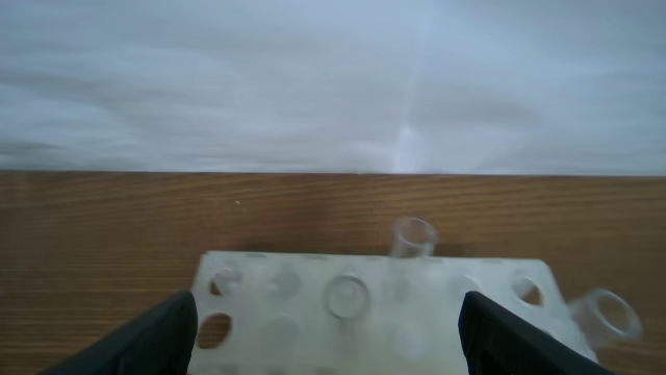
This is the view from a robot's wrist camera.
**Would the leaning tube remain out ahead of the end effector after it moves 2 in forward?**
Yep.

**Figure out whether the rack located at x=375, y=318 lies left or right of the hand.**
Looks like right.

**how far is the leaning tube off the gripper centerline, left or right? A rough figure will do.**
Looks like 8 in right.

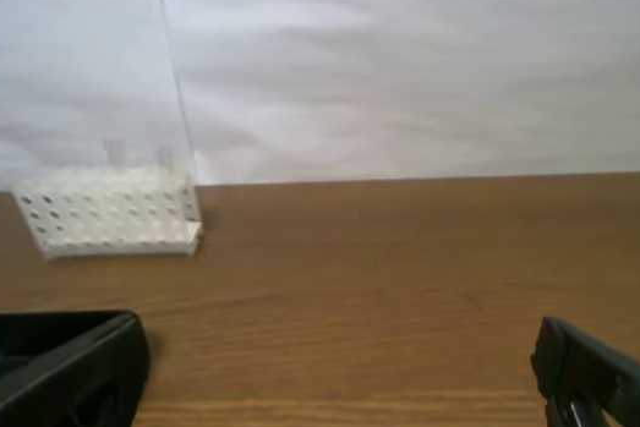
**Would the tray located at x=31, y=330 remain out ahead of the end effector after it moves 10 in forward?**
Nope.

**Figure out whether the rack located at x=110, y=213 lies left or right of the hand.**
Looks like left.

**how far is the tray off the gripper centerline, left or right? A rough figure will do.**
Looks like 11 in left.

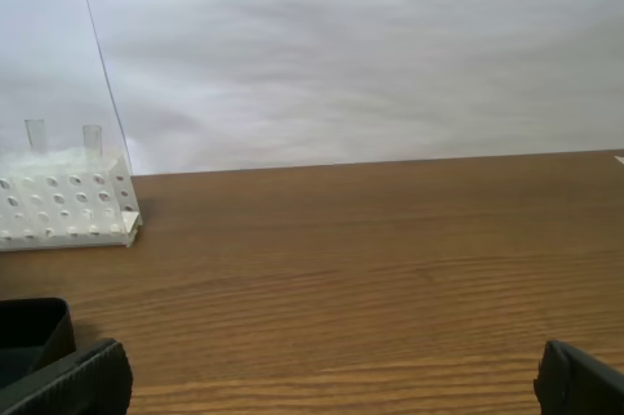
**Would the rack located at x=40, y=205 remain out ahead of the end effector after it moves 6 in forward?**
Yep.

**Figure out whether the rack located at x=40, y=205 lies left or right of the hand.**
Looks like left.

